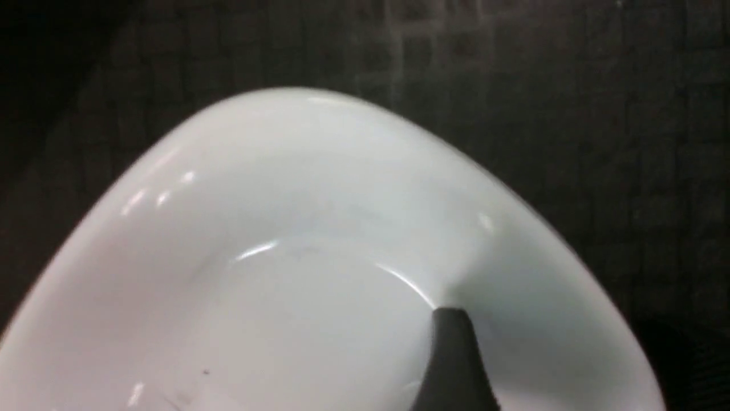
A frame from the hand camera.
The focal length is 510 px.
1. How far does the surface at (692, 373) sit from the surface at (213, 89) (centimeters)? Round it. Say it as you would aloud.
Twelve centimetres
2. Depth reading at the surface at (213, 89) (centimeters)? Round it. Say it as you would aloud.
Twelve centimetres
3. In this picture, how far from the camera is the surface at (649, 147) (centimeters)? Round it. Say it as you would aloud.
Eleven centimetres
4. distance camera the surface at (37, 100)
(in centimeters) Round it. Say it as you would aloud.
Twelve centimetres
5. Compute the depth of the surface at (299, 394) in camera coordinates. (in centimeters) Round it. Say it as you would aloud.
Thirteen centimetres
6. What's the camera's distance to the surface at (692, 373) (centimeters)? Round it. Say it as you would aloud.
Eleven centimetres
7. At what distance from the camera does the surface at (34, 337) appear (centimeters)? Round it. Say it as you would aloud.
Twelve centimetres
